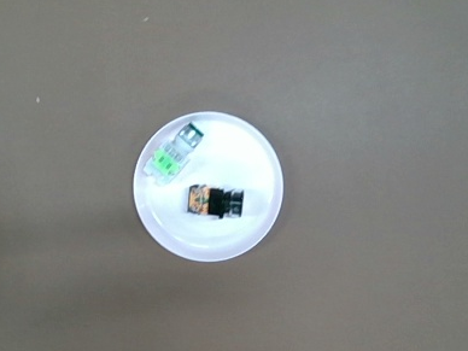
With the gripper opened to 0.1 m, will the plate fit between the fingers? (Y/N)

N

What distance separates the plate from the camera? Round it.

About 0.58 m

